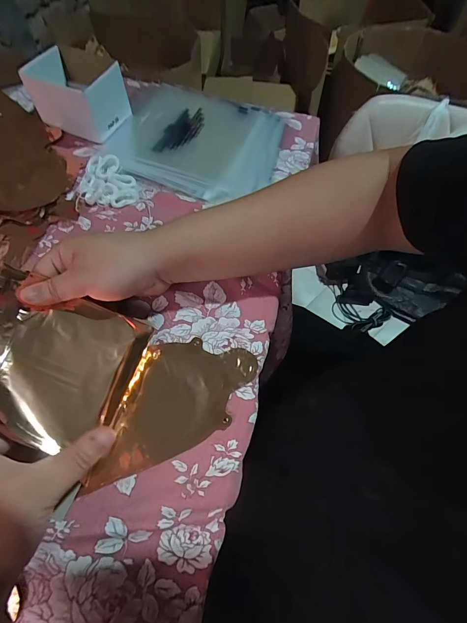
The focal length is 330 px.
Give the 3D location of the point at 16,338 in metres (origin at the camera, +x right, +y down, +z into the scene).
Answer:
(-0.199, 0.025, 0.304)

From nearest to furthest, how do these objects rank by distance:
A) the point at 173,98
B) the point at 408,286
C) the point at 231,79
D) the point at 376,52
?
the point at 173,98
the point at 408,286
the point at 376,52
the point at 231,79

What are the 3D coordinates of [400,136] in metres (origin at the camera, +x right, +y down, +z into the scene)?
(0.389, -0.407, 0.769)

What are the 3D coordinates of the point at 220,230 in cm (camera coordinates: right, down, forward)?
(-1.3, -7.8, 31.9)

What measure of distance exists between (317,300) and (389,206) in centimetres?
49.7

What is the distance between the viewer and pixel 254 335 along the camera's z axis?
37.8 cm

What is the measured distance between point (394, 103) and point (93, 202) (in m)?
0.69

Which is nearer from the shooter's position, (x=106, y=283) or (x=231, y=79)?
(x=106, y=283)

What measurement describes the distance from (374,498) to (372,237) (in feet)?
0.79

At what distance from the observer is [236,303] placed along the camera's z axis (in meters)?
0.40

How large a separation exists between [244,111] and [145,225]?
283 mm

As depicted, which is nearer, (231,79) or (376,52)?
(376,52)

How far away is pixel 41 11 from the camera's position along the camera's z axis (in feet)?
3.91

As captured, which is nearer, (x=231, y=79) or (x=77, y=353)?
(x=77, y=353)

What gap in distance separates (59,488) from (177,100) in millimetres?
589

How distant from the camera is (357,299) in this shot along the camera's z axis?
2.573 feet

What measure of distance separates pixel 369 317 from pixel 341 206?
1.575ft

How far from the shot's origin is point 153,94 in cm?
57.3

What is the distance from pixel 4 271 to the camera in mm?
306

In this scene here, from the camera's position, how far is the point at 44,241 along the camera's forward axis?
16.85 inches

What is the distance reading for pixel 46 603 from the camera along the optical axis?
25.9 centimetres

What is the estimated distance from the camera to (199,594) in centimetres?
26.6

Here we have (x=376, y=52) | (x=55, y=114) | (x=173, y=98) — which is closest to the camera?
(x=55, y=114)
